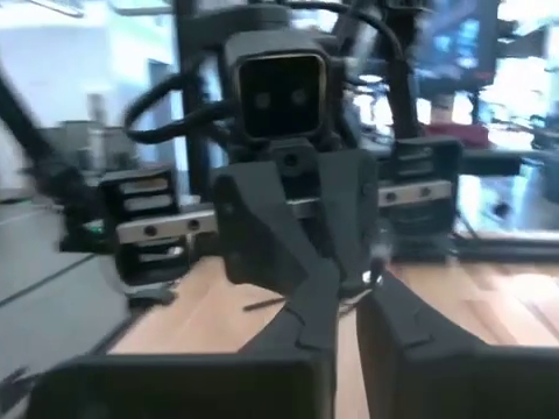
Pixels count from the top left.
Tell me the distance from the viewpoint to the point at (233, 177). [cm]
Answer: Around 17.5 cm.
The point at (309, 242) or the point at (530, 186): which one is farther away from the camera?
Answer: The point at (530, 186) is deeper.
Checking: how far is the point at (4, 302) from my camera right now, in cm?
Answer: Estimated at 232.2 cm.
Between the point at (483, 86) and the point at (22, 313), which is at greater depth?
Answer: The point at (22, 313) is deeper.
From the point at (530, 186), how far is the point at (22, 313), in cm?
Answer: I get 465.4 cm.
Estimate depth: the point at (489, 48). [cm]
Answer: About 82.1 cm.
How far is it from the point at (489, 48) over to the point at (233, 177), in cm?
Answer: 88.7 cm or so.
